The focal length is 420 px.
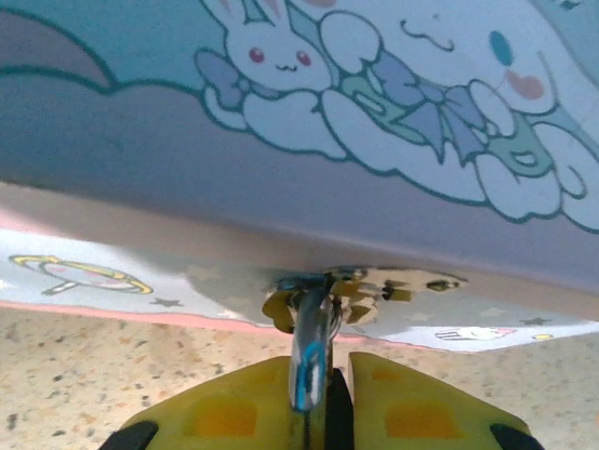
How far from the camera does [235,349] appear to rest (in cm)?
14.7

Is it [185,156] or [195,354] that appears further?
[195,354]

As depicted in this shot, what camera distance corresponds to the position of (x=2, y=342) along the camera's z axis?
0.406 feet

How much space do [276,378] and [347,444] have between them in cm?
2.1

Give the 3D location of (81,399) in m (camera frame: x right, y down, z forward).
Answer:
(-0.066, 0.053, 0.129)

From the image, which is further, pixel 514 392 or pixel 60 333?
pixel 514 392

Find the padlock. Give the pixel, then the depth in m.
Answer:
[307,347], 0.056 m

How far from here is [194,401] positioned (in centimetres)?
7.0

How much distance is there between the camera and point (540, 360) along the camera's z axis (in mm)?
199

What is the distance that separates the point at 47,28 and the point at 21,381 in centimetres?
12.2

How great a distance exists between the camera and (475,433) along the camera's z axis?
0.196 feet

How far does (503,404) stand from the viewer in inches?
7.42

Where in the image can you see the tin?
[424, 127]

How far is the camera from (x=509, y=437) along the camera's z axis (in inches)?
2.28

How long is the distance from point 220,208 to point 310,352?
0.026m

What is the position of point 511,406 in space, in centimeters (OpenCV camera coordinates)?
(9.9, 8.4, 19.0)

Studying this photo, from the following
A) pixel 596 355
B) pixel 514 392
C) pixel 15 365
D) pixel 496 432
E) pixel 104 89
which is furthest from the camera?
pixel 596 355

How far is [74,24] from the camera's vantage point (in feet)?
0.125

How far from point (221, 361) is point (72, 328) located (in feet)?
0.156
